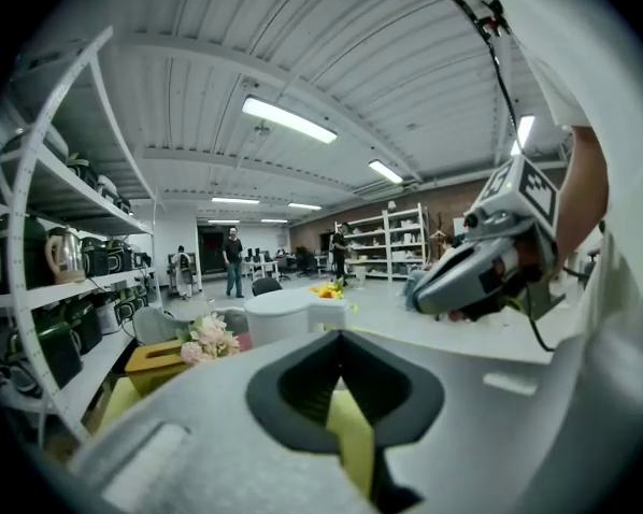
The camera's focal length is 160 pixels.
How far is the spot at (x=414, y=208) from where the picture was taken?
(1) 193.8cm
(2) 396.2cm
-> (2) 396.2cm
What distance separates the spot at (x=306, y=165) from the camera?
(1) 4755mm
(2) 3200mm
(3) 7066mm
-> (2) 3200mm
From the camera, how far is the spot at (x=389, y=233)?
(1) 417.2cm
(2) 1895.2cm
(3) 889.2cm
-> (1) 417.2cm
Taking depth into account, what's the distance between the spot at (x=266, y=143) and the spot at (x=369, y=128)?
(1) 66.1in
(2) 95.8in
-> (1) 66.1in
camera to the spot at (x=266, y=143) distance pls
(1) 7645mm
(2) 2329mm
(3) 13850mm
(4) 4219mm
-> (2) 2329mm
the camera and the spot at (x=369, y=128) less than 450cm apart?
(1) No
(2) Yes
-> (2) Yes
